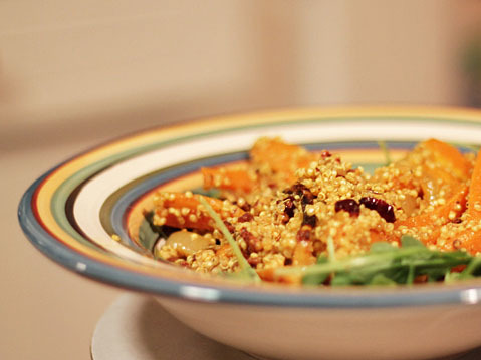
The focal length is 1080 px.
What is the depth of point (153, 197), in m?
0.450
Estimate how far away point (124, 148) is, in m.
0.468
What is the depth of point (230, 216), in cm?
44.0
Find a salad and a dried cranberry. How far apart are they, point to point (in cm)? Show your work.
Salad: pixel (365, 218), depth ≈ 37.6 cm
Dried cranberry: pixel (380, 208), depth ≈ 39.2 cm
Offset in the image plane ≈ 0.7 cm
Depth offset = 39.2 − 37.6 = 1.6 cm
Total distance = √(offset in the image plane² + depth offset²) = √(0.7² + 1.6²) = 1.7 cm
